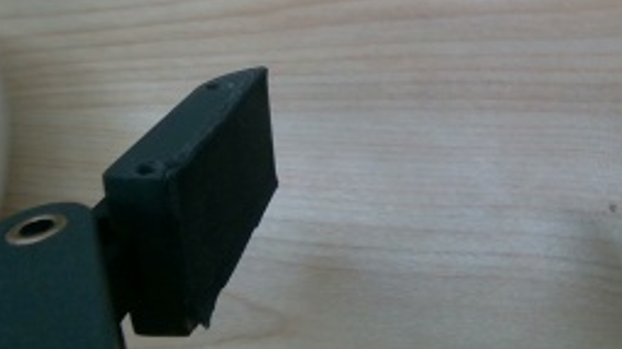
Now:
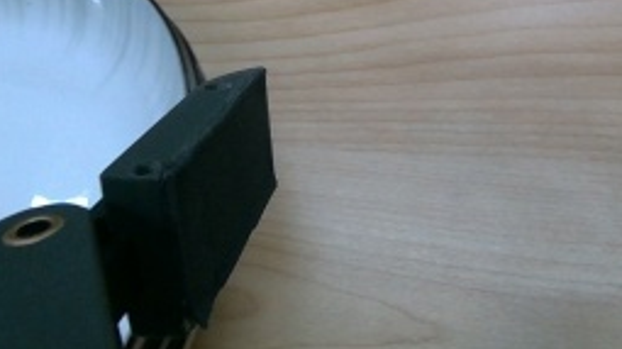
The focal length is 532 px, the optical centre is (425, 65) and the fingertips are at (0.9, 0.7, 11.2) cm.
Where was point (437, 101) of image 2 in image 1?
[304, 50]
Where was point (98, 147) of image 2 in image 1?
out of view
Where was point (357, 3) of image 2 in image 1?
out of view
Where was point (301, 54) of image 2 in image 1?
[147, 3]
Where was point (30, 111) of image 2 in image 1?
out of view
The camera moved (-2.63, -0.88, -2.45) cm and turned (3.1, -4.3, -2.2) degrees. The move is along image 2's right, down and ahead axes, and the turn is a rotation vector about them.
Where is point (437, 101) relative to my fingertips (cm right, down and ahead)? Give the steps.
Same point in image 1: (304, 50)
Lens distortion: small
With the camera's turn undone = (304, 50) rotated by (-3.1, 4.3, 2.2) degrees = (345, 75)
Disparity in x = 345 - 437 = -92 px
Pixels from centre = 345 - 425 = -80 px
Depth = (focal length * move right - pixels from centre * move ahead) / disparity = (532 * (-2.63) - (-80) * (-2.45)) / (-92) = (-1399.16 - 196) / (-92) = -1595.16 / (-92) = 17.3 cm
Right of the camera = (x - centre x) * depth / focal length = (437 - 425) * 17.3 / 532 = 0.4 cm
Down from the camera = (y - centre y) * depth / focal length = (101 - 65) * 17.3 / 532 = 1.2 cm
Offset = (right, down, depth) - fingertips = (0.4, 1.2, 17.3) - (0.9, 0.7, 11.2) = (-0.5, 0.5, 6.1) cm
Between the fingers? no
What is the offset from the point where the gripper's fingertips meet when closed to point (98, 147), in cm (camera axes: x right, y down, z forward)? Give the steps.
Same point in image 1: out of view, so can't triangulate
Estimated depth: about 14.9 cm
Right of the camera = (x - centre x) * depth / focal length = (98 - 425) * 14.9 / 532 = -9.2 cm
Down from the camera = (y - centre y) * depth / focal length = (147 - 65) * 14.9 / 532 = 2.3 cm
Offset = (right, down, depth) - fingertips = (-9.2, 2.3, 14.9) - (0.9, 0.7, 11.2) = (-10.1, 1.6, 3.7) cm
Between the fingers? no
